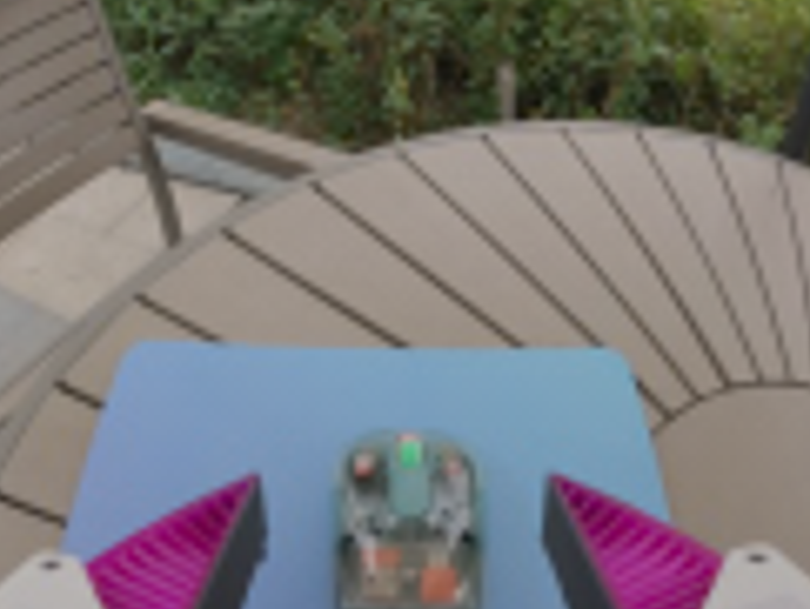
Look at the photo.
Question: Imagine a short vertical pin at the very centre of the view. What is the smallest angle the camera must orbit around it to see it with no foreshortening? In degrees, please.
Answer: 45°

